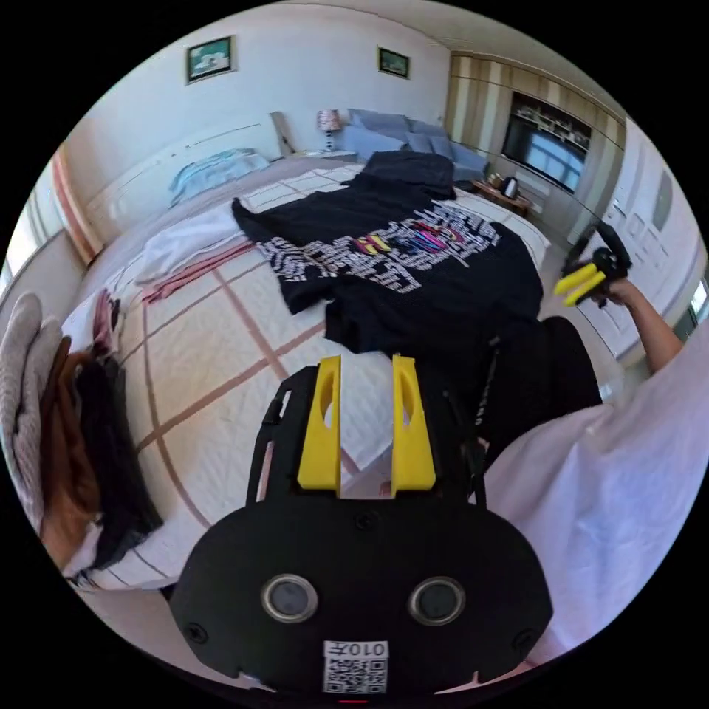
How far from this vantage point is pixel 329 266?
28.9 centimetres

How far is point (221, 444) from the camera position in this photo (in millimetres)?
171

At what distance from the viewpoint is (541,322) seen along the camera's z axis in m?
0.33

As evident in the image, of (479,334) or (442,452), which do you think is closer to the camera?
(442,452)

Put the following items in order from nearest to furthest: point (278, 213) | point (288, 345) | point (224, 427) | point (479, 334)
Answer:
point (224, 427)
point (288, 345)
point (479, 334)
point (278, 213)

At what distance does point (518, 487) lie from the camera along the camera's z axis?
151mm

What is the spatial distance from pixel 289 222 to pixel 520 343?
0.52 metres

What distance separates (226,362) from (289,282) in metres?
0.13

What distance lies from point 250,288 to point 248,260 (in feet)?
0.30

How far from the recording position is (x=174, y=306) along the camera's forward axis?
0.27 metres

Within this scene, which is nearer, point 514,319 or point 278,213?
point 514,319

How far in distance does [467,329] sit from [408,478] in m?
0.26

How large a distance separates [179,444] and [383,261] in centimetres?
36.5

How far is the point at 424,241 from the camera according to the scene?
1.111ft

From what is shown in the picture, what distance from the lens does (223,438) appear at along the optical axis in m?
0.17

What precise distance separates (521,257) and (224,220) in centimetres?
66.3

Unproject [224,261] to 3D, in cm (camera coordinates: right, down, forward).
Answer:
(-24.9, -19.0, 31.7)

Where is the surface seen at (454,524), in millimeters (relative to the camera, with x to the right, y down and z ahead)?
(27, 45, 43)

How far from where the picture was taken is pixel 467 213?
1.355ft

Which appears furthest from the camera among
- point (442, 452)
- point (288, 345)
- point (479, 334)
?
point (479, 334)

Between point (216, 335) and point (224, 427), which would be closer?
point (224, 427)

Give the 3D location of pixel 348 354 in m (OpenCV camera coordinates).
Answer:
(-0.008, -0.007, 0.223)

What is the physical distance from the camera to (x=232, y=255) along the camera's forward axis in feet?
1.06
